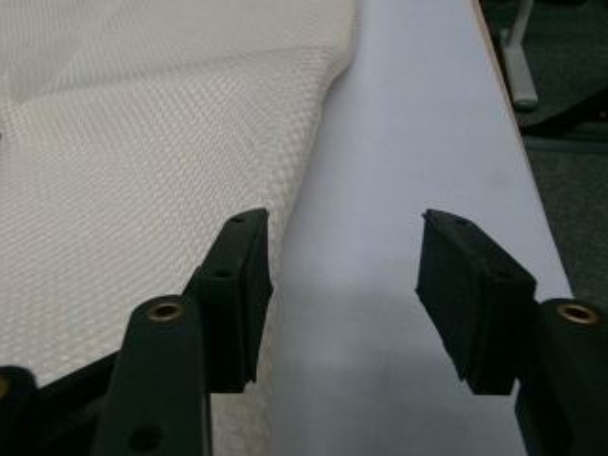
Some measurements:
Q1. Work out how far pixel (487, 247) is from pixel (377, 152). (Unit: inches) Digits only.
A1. 4.3

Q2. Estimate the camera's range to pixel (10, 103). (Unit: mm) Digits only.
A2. 228

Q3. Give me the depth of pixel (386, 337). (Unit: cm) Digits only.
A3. 12.8

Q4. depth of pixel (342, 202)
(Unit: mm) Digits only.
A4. 165

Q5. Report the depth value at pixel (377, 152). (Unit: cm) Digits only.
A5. 18.2

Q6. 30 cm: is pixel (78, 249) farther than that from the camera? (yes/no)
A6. No

